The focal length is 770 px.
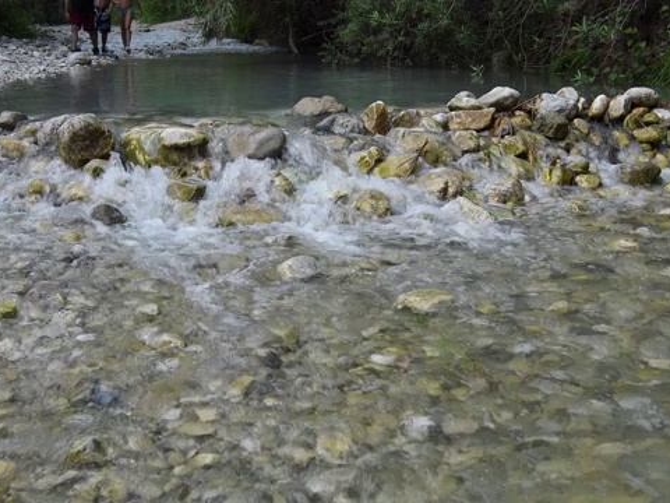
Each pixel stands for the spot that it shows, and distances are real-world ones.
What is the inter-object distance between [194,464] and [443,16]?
929 centimetres

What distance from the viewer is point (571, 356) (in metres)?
2.71

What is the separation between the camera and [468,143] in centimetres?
576

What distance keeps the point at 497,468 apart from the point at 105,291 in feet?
6.64

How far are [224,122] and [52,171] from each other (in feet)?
4.45

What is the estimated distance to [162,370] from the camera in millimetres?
2674

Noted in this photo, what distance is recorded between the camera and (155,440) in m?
2.25

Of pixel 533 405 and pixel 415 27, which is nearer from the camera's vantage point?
pixel 533 405

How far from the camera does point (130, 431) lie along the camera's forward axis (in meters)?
2.30

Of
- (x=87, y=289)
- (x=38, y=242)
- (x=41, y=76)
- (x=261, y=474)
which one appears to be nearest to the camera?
(x=261, y=474)

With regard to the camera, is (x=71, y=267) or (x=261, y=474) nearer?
(x=261, y=474)

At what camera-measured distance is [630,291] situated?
3.30 meters

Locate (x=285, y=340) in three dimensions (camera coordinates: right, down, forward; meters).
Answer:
(-0.19, 0.34, 2.92)

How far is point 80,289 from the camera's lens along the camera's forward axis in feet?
11.2

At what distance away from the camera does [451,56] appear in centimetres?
1109

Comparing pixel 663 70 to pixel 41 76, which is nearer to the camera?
pixel 663 70

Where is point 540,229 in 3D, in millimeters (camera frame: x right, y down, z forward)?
(1175, -123, 4350)

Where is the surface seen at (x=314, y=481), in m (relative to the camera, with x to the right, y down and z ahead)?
(-0.05, 0.62, 2.06)

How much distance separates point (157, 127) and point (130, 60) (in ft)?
25.3

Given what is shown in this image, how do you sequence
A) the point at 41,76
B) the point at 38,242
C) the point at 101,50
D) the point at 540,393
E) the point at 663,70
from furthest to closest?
1. the point at 101,50
2. the point at 41,76
3. the point at 663,70
4. the point at 38,242
5. the point at 540,393

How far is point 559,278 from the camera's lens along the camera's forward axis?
3495mm

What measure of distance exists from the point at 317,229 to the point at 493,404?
7.35 feet

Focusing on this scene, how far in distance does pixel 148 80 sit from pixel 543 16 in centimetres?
529
